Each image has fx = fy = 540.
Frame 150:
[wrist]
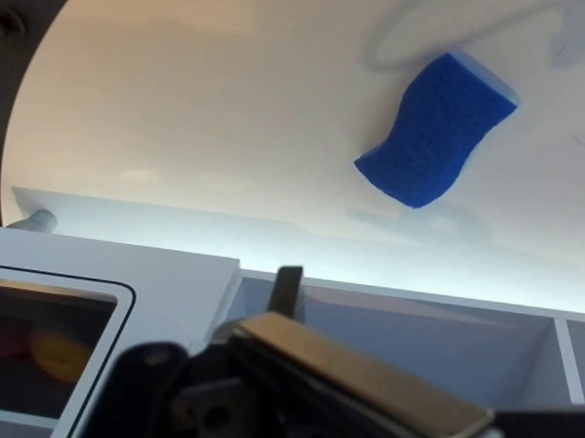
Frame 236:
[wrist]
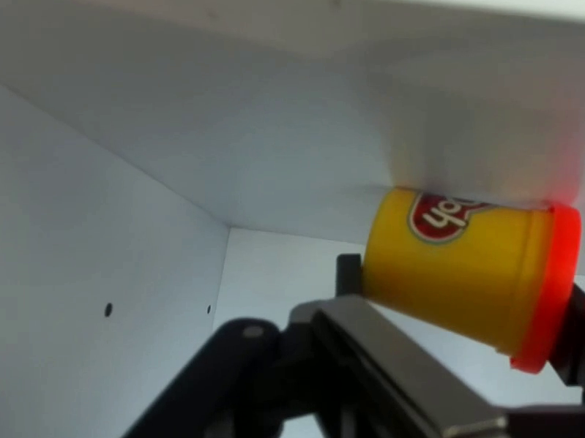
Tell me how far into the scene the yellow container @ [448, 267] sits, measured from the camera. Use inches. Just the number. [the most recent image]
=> 5.6
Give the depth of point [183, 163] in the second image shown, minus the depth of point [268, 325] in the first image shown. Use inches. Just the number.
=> 3.0
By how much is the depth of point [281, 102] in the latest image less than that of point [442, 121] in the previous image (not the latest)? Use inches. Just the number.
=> 10.4
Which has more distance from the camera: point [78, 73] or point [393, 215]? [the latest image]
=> point [393, 215]
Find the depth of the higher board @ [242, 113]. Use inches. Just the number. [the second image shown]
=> 4.9
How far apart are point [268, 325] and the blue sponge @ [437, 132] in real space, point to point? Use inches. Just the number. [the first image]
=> 12.1
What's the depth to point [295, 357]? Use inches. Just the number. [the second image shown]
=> 4.4
